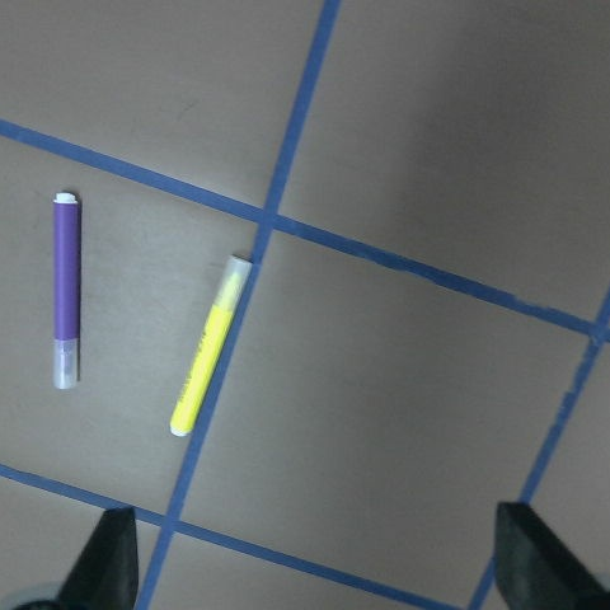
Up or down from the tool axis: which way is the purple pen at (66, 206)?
up
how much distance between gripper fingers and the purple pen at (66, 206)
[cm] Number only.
26.3
